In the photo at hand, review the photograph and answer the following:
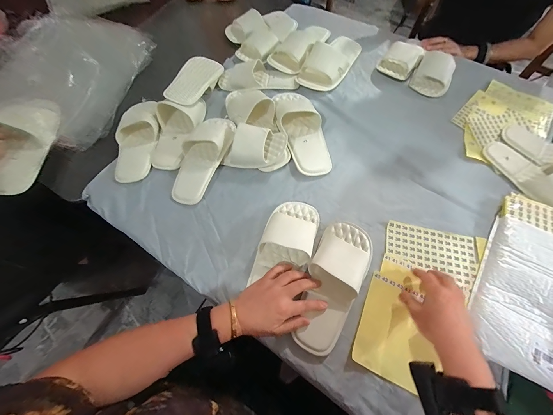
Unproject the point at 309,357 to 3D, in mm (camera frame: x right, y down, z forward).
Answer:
(55, 248, 394)

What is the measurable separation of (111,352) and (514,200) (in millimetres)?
765

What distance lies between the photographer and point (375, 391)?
372 mm

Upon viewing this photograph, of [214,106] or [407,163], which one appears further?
[214,106]

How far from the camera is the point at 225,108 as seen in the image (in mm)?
631

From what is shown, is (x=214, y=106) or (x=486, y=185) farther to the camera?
(x=214, y=106)

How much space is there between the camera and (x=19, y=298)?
64.3 centimetres

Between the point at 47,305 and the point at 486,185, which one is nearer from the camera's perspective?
the point at 486,185

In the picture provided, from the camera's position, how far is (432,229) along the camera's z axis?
0.49m

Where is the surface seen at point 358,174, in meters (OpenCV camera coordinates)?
(0.186, -0.075, 0.538)

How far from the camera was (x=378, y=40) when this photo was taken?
0.77m

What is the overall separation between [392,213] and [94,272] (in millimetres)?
1244

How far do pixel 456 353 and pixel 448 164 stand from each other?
416 millimetres

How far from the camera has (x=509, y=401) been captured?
1.199 ft

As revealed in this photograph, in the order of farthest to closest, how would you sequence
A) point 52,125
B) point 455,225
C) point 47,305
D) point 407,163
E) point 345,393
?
1. point 47,305
2. point 52,125
3. point 407,163
4. point 455,225
5. point 345,393

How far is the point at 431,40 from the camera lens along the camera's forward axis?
73.3 cm

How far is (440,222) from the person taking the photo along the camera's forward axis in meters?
0.50

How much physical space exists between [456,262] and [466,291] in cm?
5.4

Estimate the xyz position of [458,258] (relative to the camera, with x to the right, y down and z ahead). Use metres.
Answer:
(0.355, 0.098, 0.464)

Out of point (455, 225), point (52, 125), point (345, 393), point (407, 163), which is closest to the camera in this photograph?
point (345, 393)

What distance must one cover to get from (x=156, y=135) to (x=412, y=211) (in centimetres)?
62.5

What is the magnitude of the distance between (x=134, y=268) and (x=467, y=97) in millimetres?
1491

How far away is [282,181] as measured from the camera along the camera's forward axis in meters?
0.54
